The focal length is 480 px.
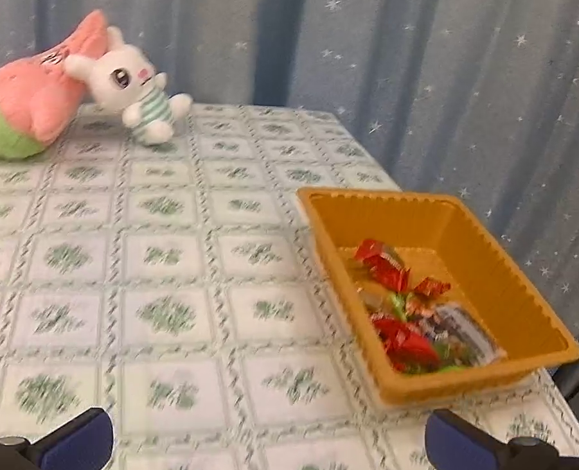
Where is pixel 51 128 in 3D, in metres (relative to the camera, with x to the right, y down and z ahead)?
(-0.304, -0.146, 0.560)

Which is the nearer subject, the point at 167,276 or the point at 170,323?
the point at 170,323

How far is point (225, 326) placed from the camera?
1.415ft

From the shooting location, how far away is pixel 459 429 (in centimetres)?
11.4

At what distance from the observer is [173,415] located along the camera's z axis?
13.52 inches

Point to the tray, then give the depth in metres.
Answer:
(527, 289), 0.455 metres

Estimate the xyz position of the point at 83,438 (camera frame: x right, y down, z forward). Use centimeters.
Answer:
(-5.4, 5.3, 11.0)

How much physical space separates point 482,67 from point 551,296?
0.744m

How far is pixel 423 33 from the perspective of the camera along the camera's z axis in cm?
92.9

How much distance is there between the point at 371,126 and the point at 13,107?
0.749 meters

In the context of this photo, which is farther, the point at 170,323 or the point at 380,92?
the point at 380,92

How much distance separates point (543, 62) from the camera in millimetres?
859

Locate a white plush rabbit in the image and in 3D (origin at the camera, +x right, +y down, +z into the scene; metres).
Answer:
[135,83], at (-0.217, -0.223, 0.646)

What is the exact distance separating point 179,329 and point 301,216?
244mm

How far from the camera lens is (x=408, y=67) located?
0.979m

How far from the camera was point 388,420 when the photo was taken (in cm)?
37.3

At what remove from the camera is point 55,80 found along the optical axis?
59.6cm

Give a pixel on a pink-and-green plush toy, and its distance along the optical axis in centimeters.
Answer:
(33, 106), 55.9 centimeters

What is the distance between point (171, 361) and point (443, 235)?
37.4 centimetres

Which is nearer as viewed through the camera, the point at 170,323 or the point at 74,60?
the point at 170,323
